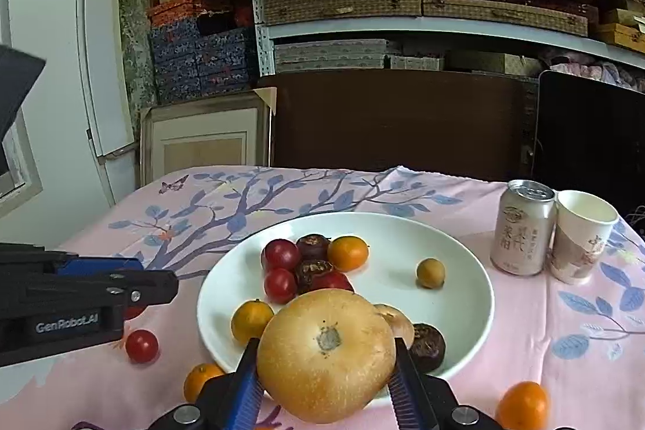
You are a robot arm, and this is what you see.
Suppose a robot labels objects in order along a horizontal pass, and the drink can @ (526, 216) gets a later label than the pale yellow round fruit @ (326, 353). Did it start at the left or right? left
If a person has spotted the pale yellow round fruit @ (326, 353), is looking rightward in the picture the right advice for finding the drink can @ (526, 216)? yes
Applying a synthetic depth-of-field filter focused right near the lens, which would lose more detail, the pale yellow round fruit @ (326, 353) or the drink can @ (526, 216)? the drink can
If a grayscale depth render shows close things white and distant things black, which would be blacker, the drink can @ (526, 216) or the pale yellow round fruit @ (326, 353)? the drink can
